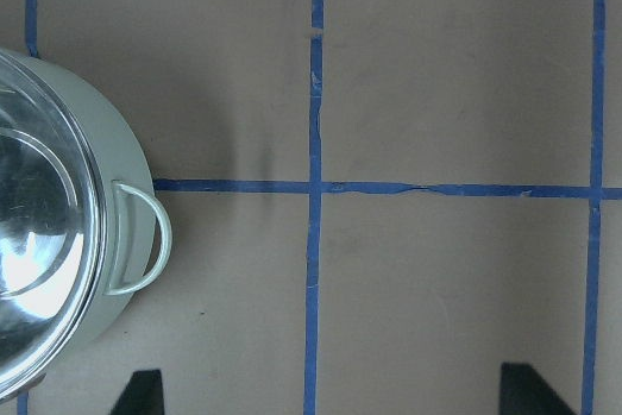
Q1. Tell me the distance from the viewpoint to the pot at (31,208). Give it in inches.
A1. About 17 in.

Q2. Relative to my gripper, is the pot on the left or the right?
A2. Left.

